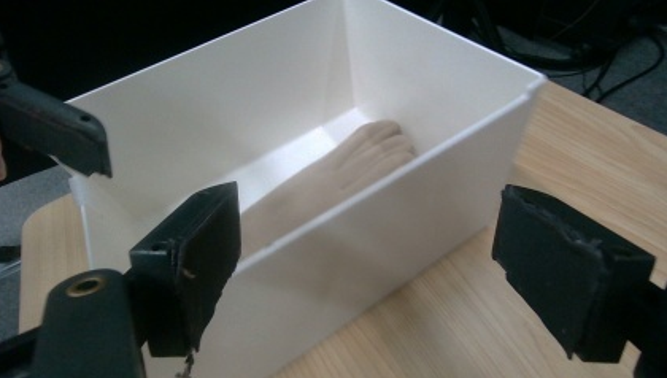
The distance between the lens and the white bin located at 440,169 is 7.2 in.
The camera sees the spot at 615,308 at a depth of 2.6 in.
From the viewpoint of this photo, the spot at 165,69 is 11.0 in away.
